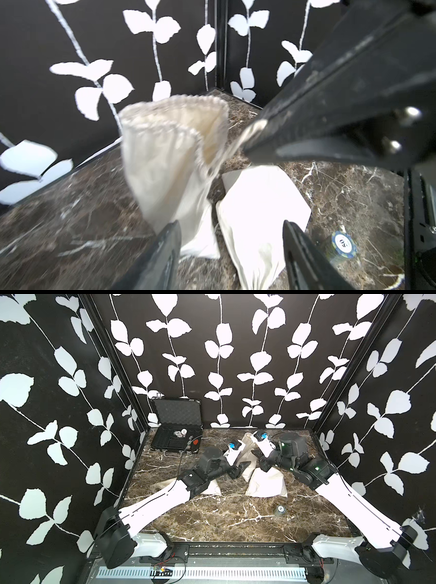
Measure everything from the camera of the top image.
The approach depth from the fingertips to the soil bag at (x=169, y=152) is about 8.5 cm.
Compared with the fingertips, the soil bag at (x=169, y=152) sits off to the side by 6.2 cm left.
